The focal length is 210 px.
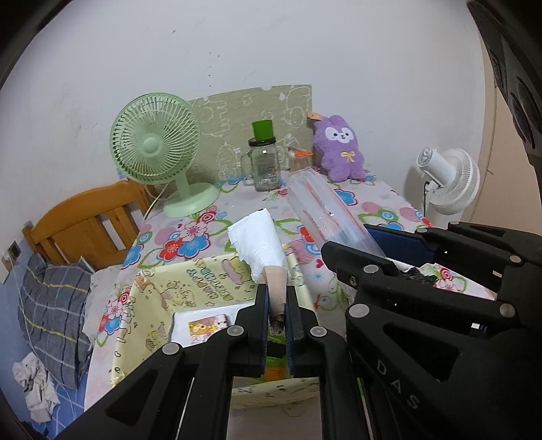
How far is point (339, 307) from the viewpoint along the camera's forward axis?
0.884 ft

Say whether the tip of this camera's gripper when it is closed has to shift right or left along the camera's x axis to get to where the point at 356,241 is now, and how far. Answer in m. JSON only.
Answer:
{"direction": "right", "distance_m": 0.053}

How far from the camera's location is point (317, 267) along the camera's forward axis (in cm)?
33.2

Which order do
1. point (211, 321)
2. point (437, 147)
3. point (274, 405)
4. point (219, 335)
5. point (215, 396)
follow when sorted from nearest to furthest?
1. point (215, 396)
2. point (219, 335)
3. point (274, 405)
4. point (211, 321)
5. point (437, 147)

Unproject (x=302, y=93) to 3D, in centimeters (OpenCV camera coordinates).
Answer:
(9.0, -44.2, 53.0)

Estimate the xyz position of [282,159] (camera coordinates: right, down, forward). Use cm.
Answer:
(3.1, -25.4, 65.8)

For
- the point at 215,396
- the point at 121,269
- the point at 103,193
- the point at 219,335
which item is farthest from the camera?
the point at 103,193

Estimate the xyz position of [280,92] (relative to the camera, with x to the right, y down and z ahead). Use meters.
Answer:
(0.023, -0.434, 0.520)

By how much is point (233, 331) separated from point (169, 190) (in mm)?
675

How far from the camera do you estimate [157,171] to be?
395 mm

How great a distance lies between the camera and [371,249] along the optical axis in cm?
12.0

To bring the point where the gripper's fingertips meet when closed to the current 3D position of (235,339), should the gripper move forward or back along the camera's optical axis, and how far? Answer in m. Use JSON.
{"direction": "back", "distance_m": 0.057}

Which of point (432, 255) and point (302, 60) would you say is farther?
point (302, 60)

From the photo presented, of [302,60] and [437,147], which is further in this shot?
[437,147]

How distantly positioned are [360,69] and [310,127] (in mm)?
295

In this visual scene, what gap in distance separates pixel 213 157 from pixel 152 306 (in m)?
0.521

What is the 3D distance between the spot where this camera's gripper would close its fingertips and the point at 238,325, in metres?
0.051

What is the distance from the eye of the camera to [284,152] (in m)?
0.644

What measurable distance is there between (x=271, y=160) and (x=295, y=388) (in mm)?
498

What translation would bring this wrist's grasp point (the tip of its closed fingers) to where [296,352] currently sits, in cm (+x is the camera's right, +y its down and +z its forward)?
(0.9, 1.0, -5.9)

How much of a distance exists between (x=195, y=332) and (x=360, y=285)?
21.4cm

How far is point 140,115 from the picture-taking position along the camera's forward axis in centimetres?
30.4

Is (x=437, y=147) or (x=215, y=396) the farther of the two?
(x=437, y=147)

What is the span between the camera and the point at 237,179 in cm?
65.2

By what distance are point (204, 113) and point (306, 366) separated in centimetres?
65.5

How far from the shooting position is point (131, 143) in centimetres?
32.8

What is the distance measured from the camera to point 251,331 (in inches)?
3.16
